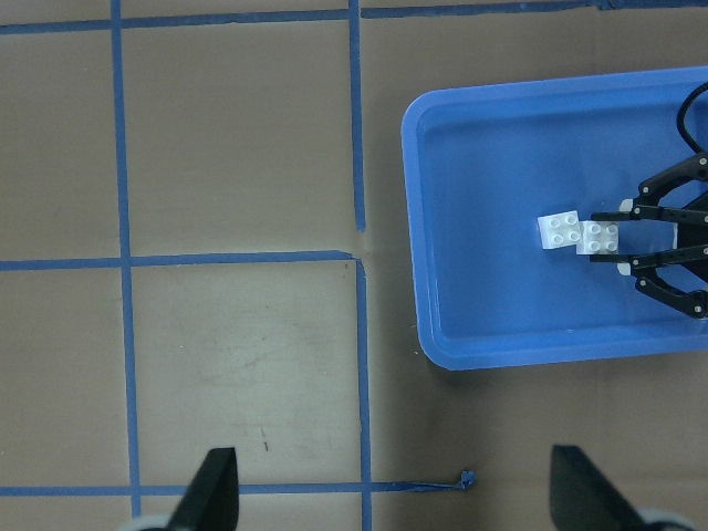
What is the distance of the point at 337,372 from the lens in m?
0.525

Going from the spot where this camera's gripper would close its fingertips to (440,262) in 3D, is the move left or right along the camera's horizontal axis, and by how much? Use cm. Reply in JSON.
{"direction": "right", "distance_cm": 7.1}

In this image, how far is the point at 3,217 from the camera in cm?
52.7

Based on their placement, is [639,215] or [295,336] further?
[295,336]

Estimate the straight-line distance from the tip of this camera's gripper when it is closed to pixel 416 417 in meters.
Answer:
0.380

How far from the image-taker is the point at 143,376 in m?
0.530

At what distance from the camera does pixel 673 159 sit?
0.507 meters

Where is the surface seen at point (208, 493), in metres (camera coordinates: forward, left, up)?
(0.118, 0.035, -0.053)

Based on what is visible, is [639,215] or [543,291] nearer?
[639,215]

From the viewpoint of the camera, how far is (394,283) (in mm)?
520

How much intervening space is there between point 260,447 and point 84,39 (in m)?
0.455

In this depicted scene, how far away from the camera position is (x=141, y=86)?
1.703 feet

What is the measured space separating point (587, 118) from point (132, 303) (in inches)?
19.58

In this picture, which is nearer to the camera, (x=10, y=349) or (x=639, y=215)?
(x=639, y=215)

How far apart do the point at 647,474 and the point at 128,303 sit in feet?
1.837

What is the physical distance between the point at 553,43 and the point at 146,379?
53.5 cm

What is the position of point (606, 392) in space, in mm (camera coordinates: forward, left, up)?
(518, -251, -129)

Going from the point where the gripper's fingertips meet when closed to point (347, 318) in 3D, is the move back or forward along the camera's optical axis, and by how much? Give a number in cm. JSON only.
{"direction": "forward", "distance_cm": 36.2}

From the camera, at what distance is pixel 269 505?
53.2 centimetres

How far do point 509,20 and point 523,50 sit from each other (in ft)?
0.108

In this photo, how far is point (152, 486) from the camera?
534 mm

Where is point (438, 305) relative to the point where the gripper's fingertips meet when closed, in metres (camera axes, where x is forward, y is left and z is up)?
(0.357, -0.069, 0.017)

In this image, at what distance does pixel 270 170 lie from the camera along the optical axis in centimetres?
51.9

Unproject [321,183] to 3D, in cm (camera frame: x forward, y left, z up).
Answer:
(51.8, 3.8, 8.3)

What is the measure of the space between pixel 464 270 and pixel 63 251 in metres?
0.411
